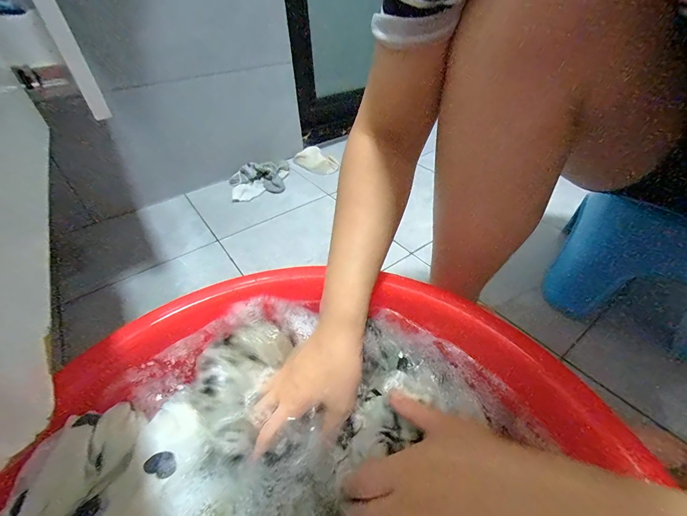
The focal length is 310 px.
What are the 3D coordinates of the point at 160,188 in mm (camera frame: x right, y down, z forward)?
(-471, -179, 810)

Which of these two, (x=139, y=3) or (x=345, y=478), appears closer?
(x=345, y=478)

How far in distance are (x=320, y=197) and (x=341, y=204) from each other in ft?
1.605

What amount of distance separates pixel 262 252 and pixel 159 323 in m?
0.338

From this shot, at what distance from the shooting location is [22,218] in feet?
1.876

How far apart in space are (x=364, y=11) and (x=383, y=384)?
3.875ft

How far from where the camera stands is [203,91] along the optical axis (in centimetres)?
78.3

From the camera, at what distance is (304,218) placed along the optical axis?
74.1cm

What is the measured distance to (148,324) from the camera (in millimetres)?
326

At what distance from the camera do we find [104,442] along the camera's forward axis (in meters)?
0.258

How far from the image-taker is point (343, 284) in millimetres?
296

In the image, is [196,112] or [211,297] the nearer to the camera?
[211,297]

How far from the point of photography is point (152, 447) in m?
0.263

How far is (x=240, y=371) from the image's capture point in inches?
12.61

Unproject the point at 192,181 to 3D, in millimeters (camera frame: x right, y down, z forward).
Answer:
(-423, -214, 881)

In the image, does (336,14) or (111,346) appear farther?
(336,14)

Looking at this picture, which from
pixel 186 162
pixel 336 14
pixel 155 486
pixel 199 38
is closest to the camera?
pixel 155 486

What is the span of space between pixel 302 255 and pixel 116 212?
47.8 cm

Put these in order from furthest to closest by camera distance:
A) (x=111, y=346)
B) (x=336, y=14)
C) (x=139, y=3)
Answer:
(x=336, y=14), (x=139, y=3), (x=111, y=346)

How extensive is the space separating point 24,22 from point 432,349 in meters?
0.568

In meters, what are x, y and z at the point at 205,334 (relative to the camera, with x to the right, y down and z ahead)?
(-0.152, 0.084, 0.346)

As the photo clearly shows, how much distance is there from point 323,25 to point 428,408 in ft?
3.505

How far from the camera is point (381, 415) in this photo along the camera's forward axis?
0.289 m
